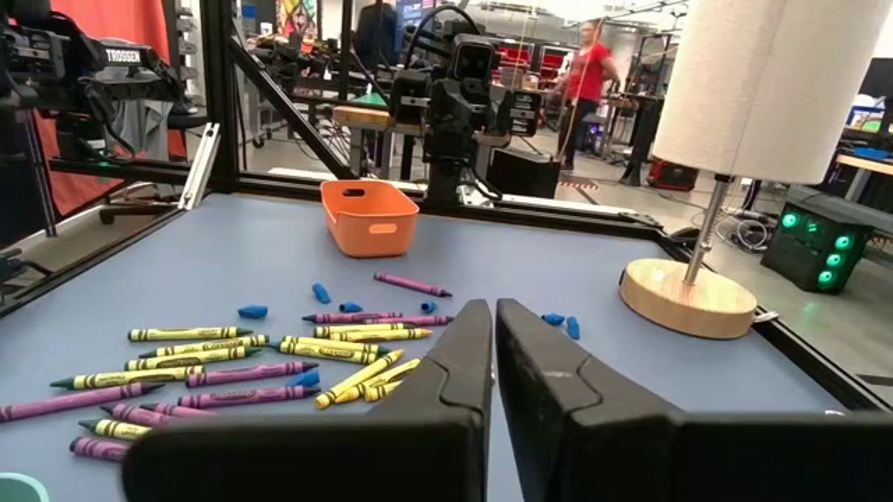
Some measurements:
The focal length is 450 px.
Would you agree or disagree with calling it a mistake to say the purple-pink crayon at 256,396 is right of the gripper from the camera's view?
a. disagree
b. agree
b. agree

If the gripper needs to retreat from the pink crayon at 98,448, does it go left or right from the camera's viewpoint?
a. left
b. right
b. right

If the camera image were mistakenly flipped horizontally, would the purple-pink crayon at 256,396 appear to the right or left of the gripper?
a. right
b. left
a. right

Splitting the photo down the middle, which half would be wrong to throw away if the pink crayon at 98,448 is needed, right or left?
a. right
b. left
b. left

